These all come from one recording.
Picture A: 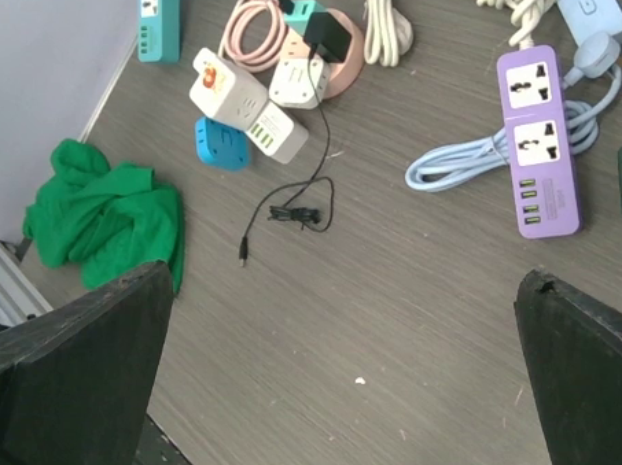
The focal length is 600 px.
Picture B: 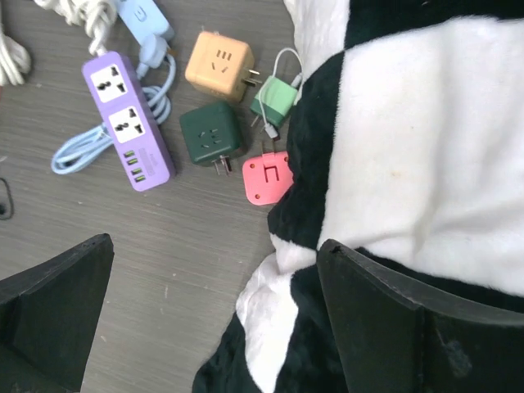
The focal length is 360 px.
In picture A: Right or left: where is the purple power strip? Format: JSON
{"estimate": "right"}
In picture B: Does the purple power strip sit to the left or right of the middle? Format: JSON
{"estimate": "left"}
